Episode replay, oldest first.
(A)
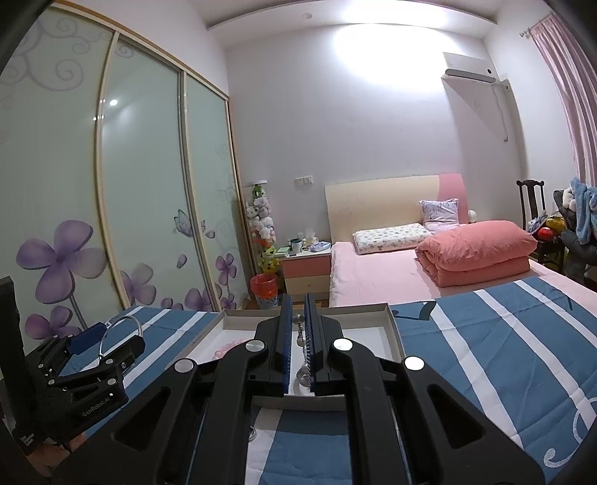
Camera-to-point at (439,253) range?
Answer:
3.4 feet
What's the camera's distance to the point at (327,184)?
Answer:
7.3 feet
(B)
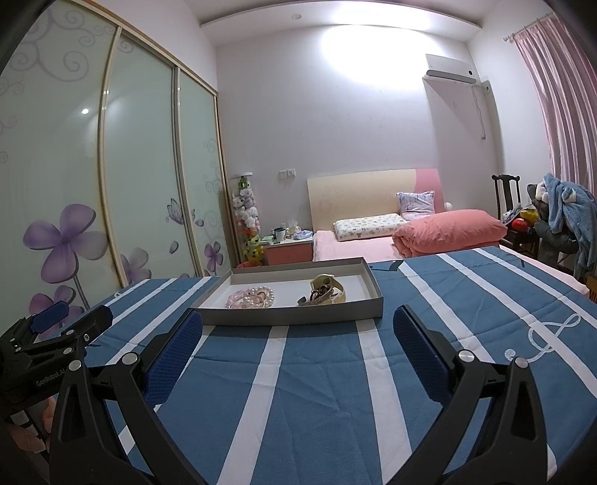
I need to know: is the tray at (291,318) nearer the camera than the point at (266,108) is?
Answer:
yes
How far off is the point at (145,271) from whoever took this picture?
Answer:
3.7 feet
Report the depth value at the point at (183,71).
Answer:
4.7 feet
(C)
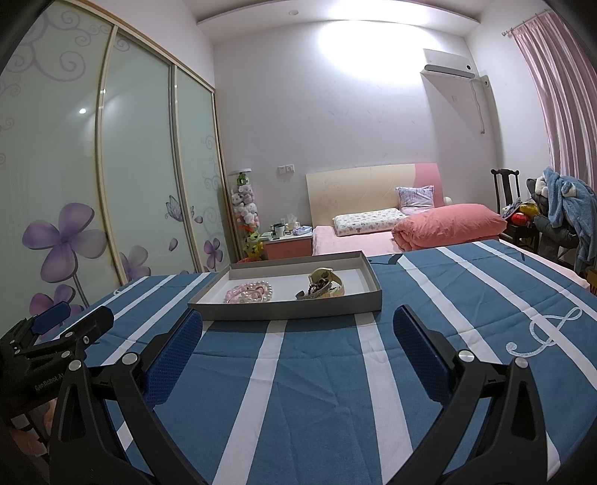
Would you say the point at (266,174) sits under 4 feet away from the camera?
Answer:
no
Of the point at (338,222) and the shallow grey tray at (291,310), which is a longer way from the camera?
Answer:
the point at (338,222)
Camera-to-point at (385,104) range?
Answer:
6.8 feet
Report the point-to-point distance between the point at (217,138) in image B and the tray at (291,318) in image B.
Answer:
8.0 feet
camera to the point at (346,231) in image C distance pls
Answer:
6.3 feet
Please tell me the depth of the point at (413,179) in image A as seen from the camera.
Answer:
6.5 feet
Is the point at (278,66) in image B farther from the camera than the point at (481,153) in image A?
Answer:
yes
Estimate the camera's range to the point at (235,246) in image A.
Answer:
7.1 feet
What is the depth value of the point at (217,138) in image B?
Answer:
7.4 feet
